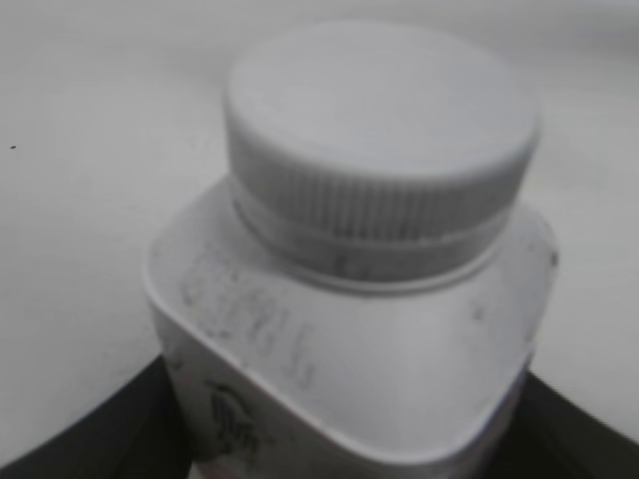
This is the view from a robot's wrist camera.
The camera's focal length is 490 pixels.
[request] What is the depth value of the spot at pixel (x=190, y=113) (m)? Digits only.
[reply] 0.240
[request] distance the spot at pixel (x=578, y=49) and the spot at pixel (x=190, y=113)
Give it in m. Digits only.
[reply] 0.287
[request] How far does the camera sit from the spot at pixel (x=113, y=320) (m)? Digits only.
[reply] 0.158
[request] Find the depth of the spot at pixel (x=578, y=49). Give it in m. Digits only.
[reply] 0.359
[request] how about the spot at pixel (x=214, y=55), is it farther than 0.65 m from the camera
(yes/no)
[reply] no
